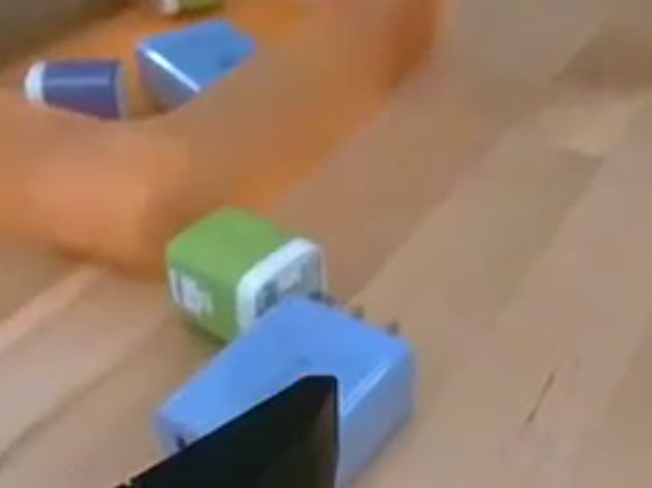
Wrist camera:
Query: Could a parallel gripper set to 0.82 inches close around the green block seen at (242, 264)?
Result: no
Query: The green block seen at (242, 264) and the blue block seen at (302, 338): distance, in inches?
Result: 1.4 inches
